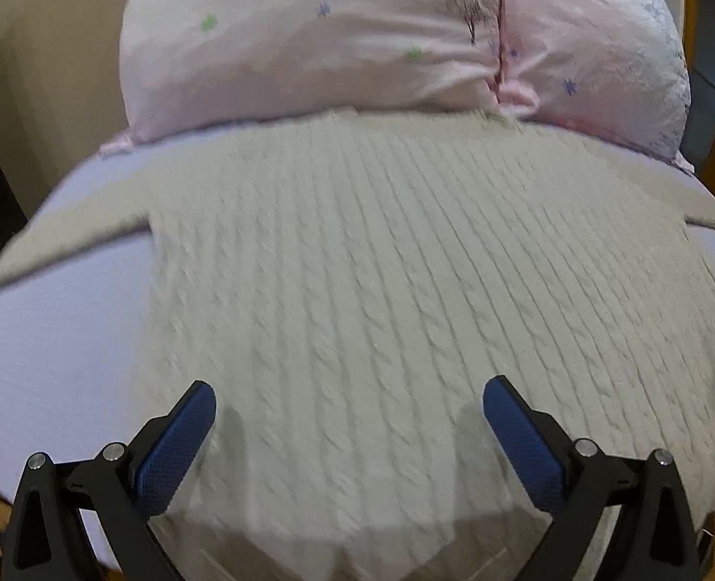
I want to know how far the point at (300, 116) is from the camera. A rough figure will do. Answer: Roughly 33 cm from the viewpoint.
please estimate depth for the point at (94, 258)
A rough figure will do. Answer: Maybe 19 cm.
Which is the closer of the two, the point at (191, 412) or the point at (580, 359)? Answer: Pretty sure it's the point at (191, 412).
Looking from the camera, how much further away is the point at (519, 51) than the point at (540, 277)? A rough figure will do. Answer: Approximately 14 cm.
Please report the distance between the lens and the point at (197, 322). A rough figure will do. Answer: Maybe 15 cm.
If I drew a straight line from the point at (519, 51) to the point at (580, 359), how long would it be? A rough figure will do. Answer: 42 cm
